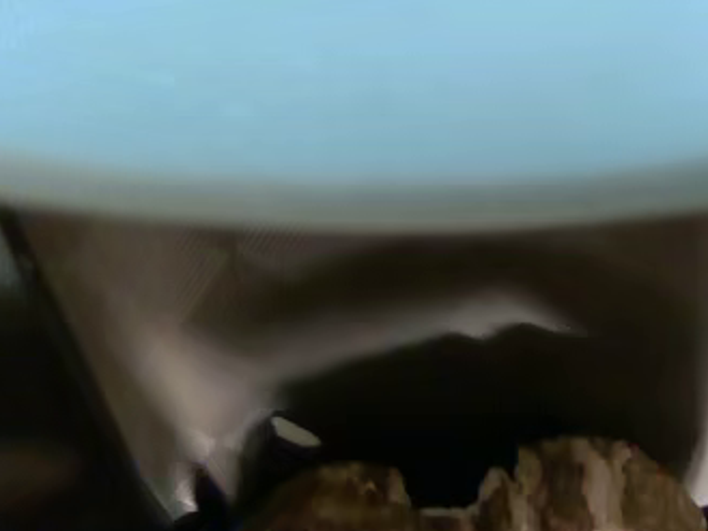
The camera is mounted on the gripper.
Measure the straight-line distance from the spot at [248, 471] to the spot at [177, 130]. Report lengths in millimeters.
Answer: roughly 44 mm
the depth at the spot at [694, 256]? Report lengths in millimeters.
Answer: roughly 72 mm
I'd like to know the distance between the spot at [220, 209] and the spot at [493, 302]. Report lengths in millimeters.
Answer: roughly 30 mm
